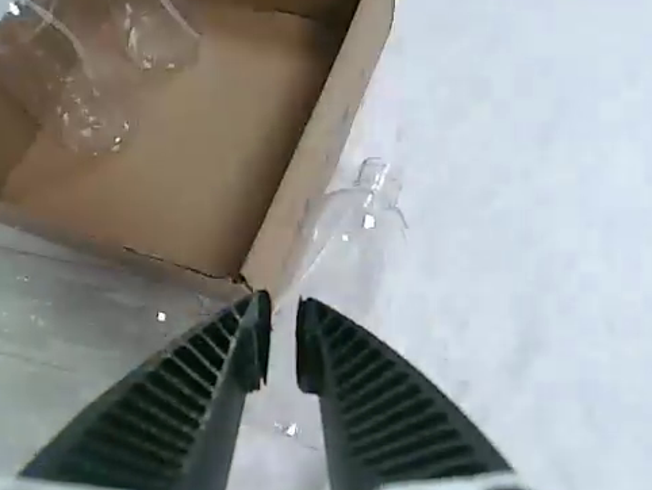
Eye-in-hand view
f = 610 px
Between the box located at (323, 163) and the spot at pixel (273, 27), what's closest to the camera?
The box located at (323, 163) is closest.
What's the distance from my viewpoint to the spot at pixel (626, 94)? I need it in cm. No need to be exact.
About 28 centimetres from the camera.
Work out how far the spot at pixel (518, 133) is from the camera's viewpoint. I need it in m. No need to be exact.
The camera is 0.28 metres from the spot at pixel (518, 133).
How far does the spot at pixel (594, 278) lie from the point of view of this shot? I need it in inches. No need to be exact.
Roughly 10 inches from the viewpoint.
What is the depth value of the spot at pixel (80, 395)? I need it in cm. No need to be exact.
It's roughly 25 centimetres from the lens.
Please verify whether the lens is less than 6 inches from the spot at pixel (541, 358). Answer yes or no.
No
